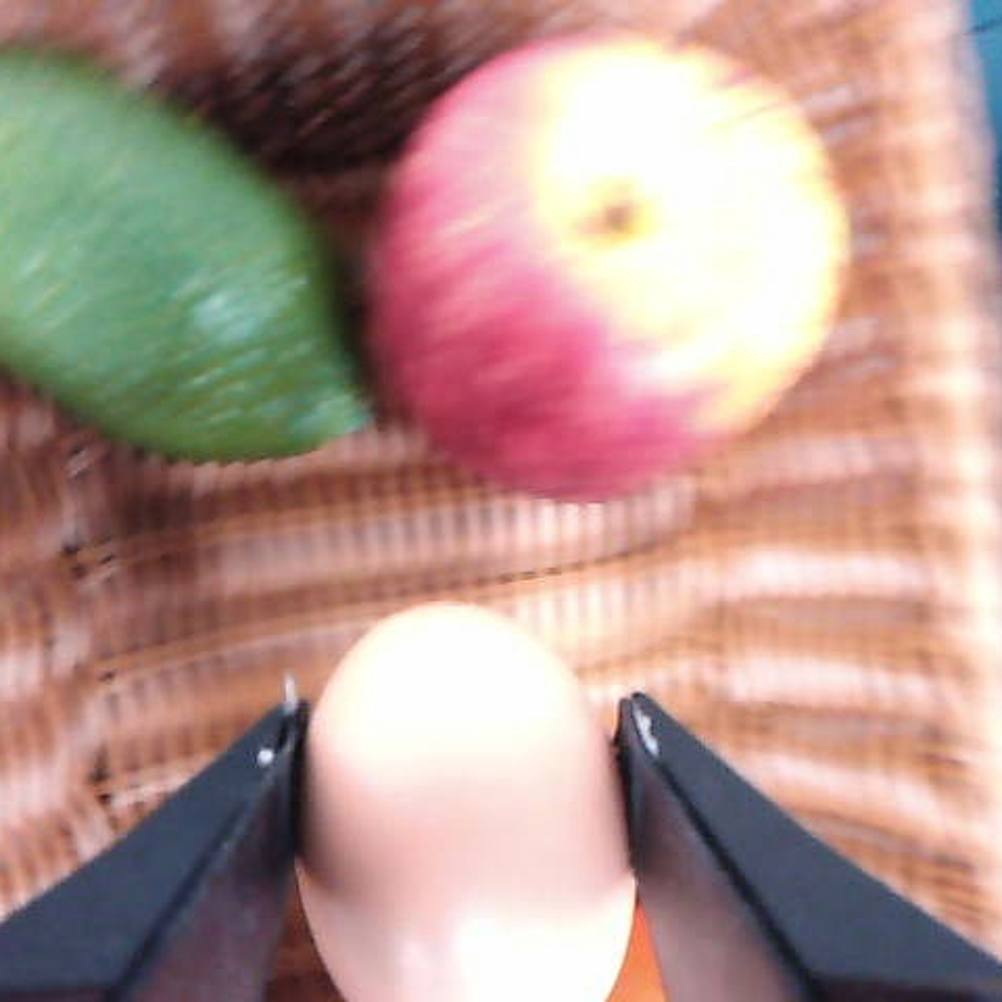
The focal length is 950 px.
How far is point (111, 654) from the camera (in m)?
0.19
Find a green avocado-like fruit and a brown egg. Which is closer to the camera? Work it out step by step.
Green avocado-like fruit: at (94, 241), depth ≈ 13.6 cm
Brown egg: at (466, 867), depth ≈ 10.7 cm
Compare the depths: 10.7 < 13.6
Answer: brown egg
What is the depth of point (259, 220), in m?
0.14
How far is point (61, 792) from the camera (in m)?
0.18
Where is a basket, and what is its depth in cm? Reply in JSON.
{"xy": [38, 614], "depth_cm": 17.9}
